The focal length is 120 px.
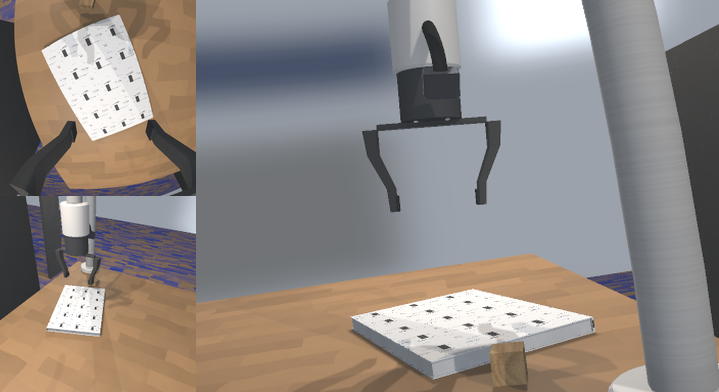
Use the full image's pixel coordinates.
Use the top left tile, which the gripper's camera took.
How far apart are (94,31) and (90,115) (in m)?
0.18

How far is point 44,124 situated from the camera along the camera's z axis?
0.944 ft

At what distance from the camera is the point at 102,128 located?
0.899 ft

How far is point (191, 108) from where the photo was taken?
10.84 inches

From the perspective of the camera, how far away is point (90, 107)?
252 mm

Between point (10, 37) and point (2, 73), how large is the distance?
0.746 ft

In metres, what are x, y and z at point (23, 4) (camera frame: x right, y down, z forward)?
(-0.181, -0.216, 0.168)

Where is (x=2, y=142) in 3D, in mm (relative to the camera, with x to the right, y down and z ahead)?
(-479, 219, 409)

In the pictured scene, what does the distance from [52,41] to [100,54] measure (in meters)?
0.11

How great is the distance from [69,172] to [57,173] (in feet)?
6.23

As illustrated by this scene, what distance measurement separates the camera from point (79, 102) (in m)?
0.25

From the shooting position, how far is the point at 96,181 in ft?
1.34

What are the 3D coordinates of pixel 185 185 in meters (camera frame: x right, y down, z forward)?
(1.025, 1.067, 0.818)

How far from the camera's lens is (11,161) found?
17.01 inches

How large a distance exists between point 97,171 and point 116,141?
175 mm

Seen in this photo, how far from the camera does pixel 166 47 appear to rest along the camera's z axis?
0.21 m

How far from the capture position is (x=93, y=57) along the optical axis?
21.1 centimetres
